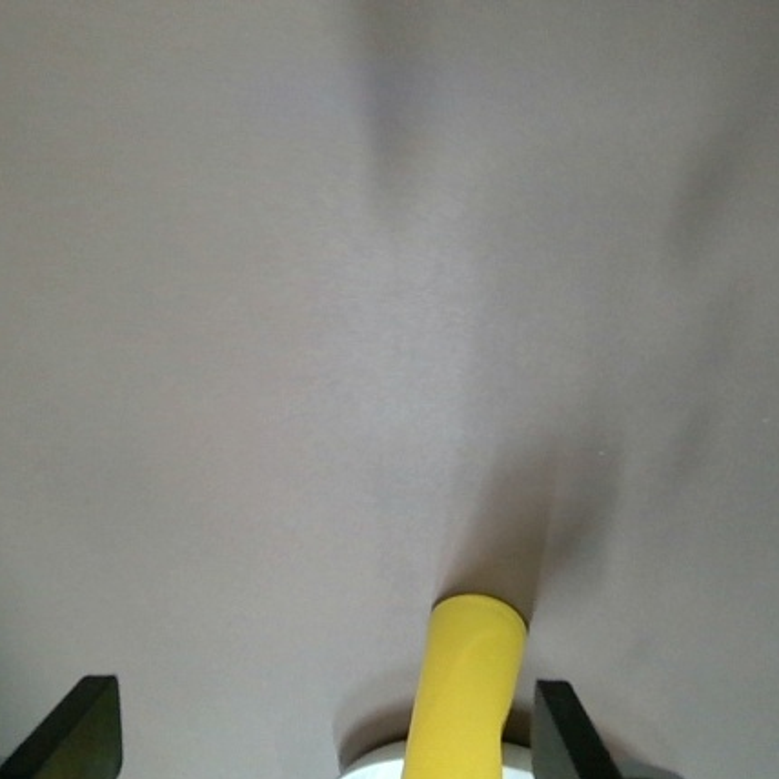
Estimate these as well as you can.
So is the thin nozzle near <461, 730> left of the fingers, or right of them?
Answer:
right
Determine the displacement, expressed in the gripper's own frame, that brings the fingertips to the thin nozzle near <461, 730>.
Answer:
right: 4.2 cm, down: 6.3 cm, forward: 9.7 cm
